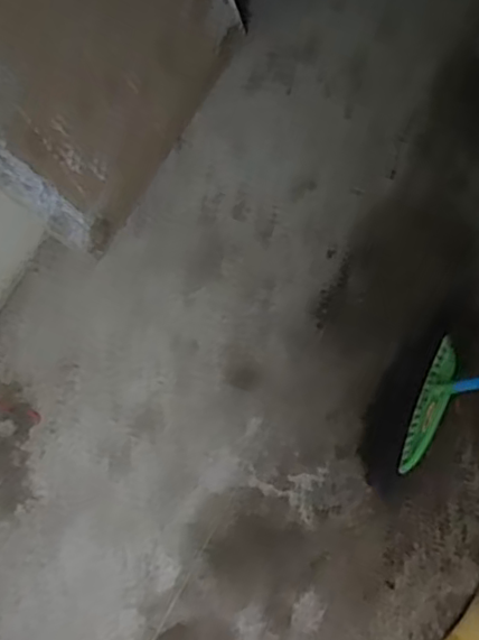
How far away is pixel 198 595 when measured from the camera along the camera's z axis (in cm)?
127.7

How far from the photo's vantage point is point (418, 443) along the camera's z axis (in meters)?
1.17

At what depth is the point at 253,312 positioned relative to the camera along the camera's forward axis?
1377mm

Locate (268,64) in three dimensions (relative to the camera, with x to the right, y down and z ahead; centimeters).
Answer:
(6.3, -54.5, 150.4)

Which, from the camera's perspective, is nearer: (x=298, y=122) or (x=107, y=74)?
(x=107, y=74)

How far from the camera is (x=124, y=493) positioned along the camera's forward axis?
1335 millimetres

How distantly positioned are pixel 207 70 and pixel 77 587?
101.3 cm

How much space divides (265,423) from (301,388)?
93 mm

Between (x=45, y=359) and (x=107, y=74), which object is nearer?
(x=107, y=74)

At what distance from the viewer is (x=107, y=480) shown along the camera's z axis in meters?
1.34

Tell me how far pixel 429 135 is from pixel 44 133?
0.75 metres

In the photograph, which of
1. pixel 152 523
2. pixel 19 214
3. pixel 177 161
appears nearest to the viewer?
pixel 19 214

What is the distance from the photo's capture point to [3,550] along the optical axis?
52.63 inches

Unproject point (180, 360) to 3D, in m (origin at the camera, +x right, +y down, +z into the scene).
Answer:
(-0.109, 0.075, 1.368)

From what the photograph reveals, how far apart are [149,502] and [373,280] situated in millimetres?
599

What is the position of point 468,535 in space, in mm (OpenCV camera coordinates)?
(411, 384, 1260)

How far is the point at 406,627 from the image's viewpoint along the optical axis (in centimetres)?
123.8

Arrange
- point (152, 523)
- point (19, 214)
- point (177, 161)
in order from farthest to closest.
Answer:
point (177, 161)
point (152, 523)
point (19, 214)

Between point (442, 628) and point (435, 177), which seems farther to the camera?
point (435, 177)

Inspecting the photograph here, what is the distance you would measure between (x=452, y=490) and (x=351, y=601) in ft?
0.87

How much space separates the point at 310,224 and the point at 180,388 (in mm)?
405

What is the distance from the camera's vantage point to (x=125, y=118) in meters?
1.31

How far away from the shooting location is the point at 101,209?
4.525ft
